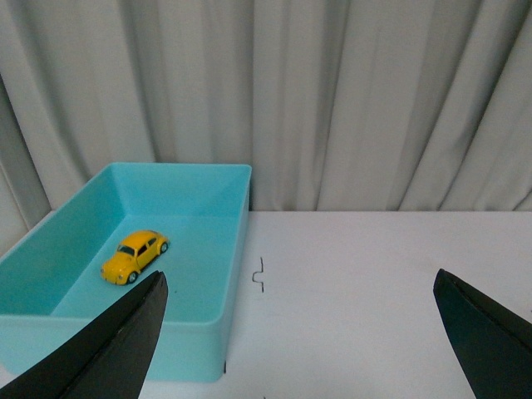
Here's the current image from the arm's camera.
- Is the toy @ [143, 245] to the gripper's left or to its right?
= left
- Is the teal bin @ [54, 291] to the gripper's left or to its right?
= left
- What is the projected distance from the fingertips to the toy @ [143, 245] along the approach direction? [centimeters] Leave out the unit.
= 28.6
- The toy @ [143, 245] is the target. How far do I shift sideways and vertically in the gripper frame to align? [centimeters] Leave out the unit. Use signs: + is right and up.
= -17.5, -20.5
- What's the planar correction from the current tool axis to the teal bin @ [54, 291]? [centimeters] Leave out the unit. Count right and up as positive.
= -27.0, -22.8
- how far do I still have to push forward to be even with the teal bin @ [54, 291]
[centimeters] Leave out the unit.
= 22.2
